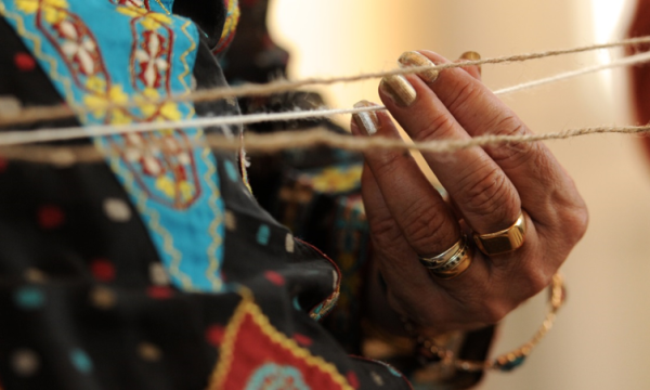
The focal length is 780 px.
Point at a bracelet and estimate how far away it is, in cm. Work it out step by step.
Position in the image: (502, 360)
Endpoints: (432, 362), (564, 299)
Size in pixels = √((564 − 432)² + (362 − 299)²) = 146 px
Real size ≈ 6.8 cm
Distance from the camera = focal length × real size / size in pixels = 780 × 6.8 / 146 = 36.3 cm
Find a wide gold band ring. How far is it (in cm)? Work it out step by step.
Position in the image: (450, 260)
Endpoints: (429, 271), (471, 249)
Size in pixels = √((471 − 429)² + (271 − 249)²) = 47 px
Real size ≈ 1.8 cm
Distance from the camera = focal length × real size / size in pixels = 780 × 1.8 / 47 = 29.9 cm
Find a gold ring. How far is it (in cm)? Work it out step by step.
Position in the image: (503, 238)
Endpoints: (479, 248), (524, 229)
Size in pixels = √((524 − 479)² + (248 − 229)²) = 49 px
Real size ≈ 1.8 cm
Distance from the camera = focal length × real size / size in pixels = 780 × 1.8 / 49 = 28.7 cm
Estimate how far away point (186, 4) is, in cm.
28.3
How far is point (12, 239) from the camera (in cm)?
20.3
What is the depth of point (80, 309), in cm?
20.3
